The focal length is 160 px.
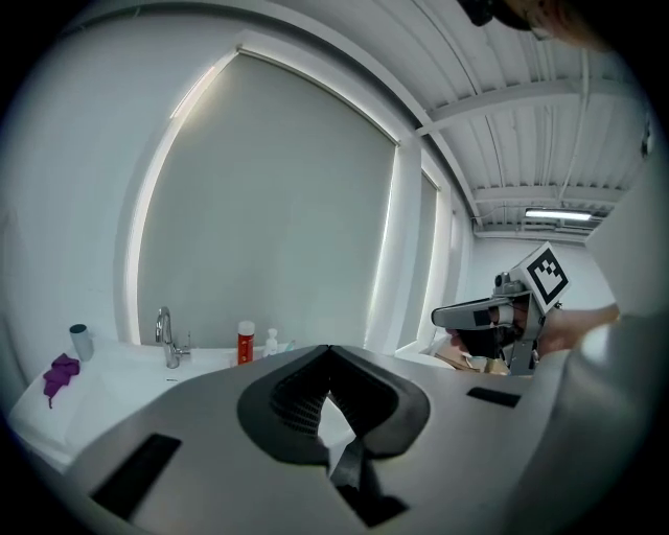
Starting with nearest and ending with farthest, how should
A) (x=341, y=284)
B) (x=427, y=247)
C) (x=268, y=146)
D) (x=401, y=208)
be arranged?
(x=268, y=146) → (x=341, y=284) → (x=401, y=208) → (x=427, y=247)

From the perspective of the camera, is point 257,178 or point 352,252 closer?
point 257,178

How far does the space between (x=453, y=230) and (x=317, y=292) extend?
2.686 m

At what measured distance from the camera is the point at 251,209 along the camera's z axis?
700mm

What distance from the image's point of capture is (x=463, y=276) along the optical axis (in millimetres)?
2494

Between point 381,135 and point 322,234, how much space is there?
1.143 m

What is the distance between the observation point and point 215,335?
65.2 centimetres

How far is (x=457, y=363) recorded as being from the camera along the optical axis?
1216 millimetres

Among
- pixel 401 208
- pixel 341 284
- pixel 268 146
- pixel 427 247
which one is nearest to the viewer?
pixel 268 146

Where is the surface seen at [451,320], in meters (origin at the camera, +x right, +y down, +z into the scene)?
(0.150, 0.067, 0.168)

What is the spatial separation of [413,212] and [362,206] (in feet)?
1.627

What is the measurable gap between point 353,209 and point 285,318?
839 mm

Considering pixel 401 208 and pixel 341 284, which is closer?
pixel 341 284

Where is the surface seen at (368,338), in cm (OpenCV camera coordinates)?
(31.0, 61.6, 129.8)

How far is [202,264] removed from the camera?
0.601 metres

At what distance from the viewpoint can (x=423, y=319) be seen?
1853mm

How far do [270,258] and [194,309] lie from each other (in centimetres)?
45.1

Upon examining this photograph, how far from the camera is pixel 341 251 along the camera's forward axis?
1039 millimetres

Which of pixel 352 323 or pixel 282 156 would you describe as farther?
pixel 352 323

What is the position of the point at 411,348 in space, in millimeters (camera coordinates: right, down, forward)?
(911, 941, 1613)

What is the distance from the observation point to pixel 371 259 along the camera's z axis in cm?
121.6

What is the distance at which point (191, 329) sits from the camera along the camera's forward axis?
0.583 meters

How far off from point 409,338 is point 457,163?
225.8cm
